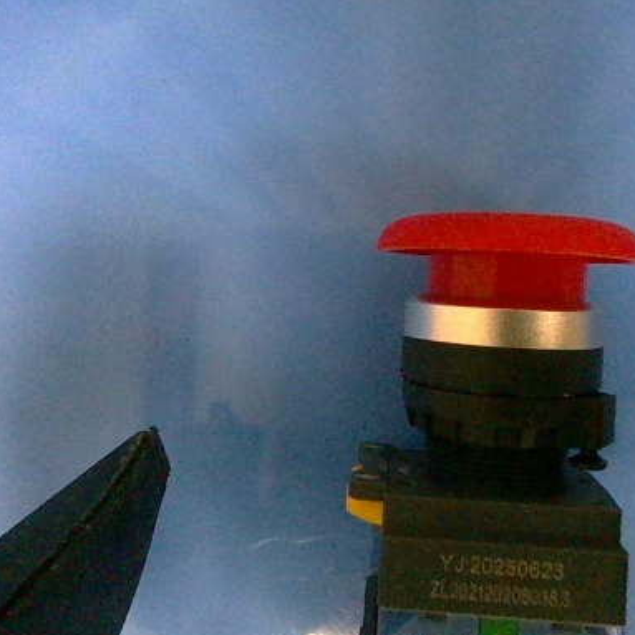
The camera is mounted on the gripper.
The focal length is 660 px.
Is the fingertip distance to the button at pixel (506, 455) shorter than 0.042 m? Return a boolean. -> true
